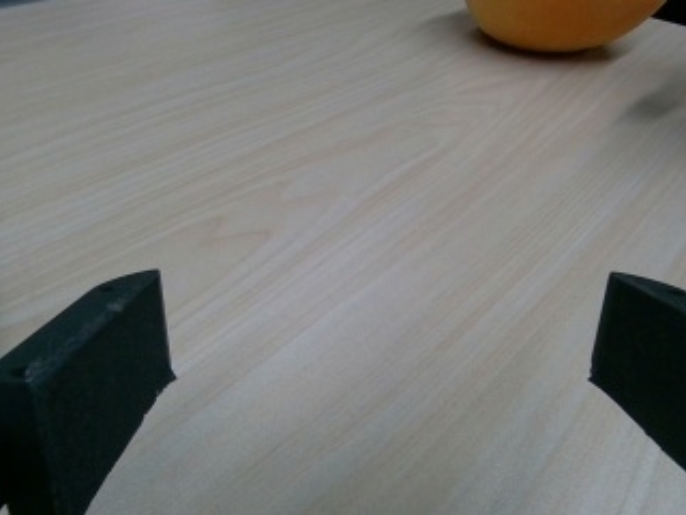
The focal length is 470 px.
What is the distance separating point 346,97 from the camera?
0.289m

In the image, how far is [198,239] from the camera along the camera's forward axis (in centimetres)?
19.3

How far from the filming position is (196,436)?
13.4cm

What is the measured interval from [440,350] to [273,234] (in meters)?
0.084

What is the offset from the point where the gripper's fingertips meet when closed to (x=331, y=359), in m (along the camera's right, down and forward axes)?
(-0.012, 0.026, 0.041)

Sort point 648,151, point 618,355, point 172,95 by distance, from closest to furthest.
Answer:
1. point 618,355
2. point 648,151
3. point 172,95

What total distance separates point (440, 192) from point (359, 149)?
52mm

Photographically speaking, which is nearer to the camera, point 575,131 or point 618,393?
point 618,393

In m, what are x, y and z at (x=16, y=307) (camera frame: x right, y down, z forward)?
(-0.117, 0.018, 0.164)

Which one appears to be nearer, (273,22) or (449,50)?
(449,50)

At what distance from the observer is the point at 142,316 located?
3.27 inches

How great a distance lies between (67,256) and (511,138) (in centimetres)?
22.9

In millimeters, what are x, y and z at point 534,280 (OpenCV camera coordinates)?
(76, 9, 185)

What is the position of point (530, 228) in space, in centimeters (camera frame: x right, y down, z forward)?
(8.3, -1.3, 20.8)

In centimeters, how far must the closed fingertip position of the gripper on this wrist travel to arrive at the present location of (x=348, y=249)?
8.0

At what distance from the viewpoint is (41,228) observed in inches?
7.61

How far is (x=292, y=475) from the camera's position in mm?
128

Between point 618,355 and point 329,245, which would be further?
point 329,245

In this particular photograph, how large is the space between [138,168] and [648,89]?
1.082 feet

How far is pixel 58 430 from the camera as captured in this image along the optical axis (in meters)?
0.063

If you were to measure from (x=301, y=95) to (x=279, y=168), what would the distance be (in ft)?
0.264

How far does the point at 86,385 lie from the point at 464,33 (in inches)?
15.54

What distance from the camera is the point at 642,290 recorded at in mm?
80

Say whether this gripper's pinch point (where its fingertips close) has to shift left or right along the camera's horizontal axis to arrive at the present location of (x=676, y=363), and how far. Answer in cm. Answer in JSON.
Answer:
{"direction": "right", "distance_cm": 4.4}

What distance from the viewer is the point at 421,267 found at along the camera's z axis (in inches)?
7.38

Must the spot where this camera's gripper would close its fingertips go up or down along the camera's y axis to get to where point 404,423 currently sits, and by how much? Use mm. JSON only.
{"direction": "down", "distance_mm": 42}

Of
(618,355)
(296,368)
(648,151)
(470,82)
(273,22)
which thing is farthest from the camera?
(273,22)
